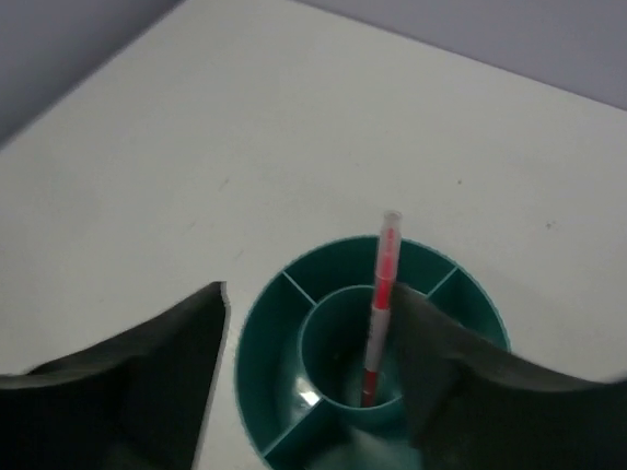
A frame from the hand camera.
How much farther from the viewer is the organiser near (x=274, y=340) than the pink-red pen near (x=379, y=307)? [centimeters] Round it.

approx. 7 centimeters

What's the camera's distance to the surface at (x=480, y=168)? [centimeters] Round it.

approx. 38 centimeters

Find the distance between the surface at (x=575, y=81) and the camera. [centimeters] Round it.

approx. 39 centimeters

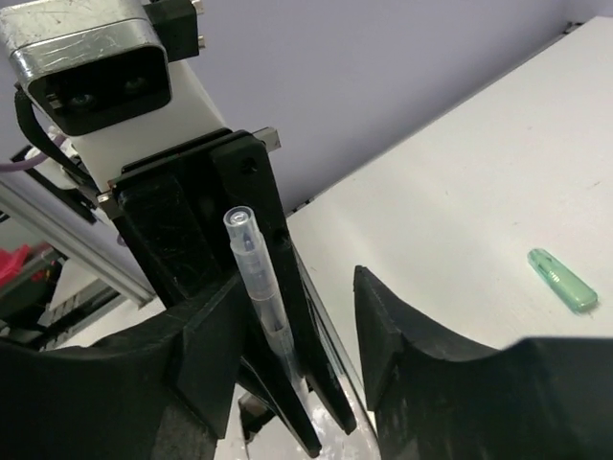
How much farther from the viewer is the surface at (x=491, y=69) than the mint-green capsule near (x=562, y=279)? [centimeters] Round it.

approx. 36 centimeters

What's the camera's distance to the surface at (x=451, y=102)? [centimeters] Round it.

approx. 77 centimeters

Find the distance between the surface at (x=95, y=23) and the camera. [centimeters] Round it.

approx. 11 centimeters

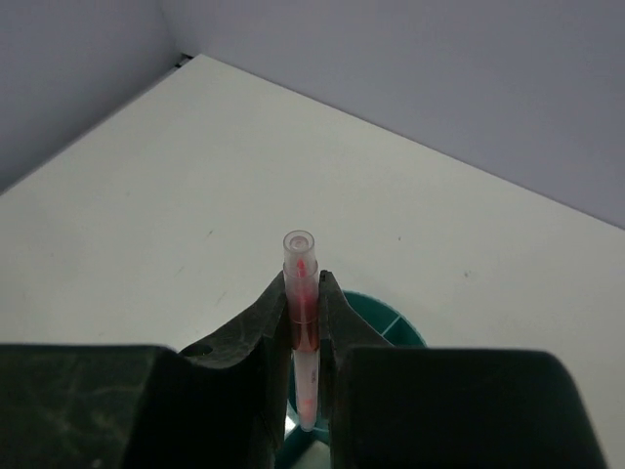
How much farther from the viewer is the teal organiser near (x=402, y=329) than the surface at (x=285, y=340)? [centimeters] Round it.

approx. 17 centimeters

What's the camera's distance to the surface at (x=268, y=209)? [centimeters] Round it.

approx. 48 centimeters

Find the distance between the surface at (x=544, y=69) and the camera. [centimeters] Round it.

approx. 35 centimeters

